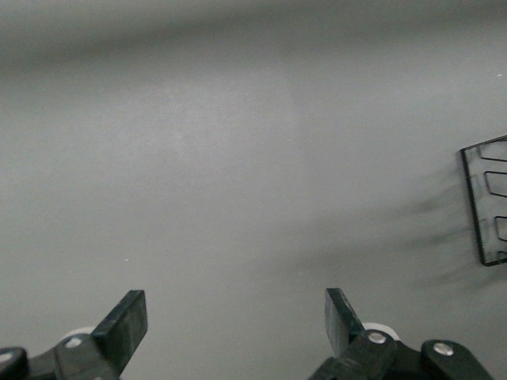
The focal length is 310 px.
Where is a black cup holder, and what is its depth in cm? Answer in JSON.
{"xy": [487, 206], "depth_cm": 56.3}
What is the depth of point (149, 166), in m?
0.559
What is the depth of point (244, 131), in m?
0.552
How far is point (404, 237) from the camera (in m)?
0.571
